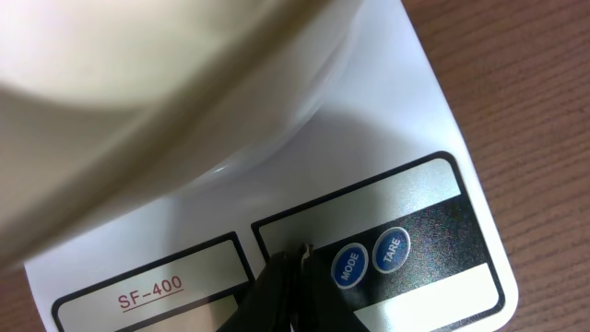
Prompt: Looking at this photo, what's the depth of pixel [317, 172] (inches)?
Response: 3.8 inches

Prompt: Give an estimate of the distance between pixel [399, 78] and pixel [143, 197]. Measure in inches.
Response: 3.6 inches

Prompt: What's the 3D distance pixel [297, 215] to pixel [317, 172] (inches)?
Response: 0.6 inches

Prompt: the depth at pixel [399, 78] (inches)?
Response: 3.8 inches

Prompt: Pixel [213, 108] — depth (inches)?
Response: 3.8 inches

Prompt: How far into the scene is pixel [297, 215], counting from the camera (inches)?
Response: 3.8 inches

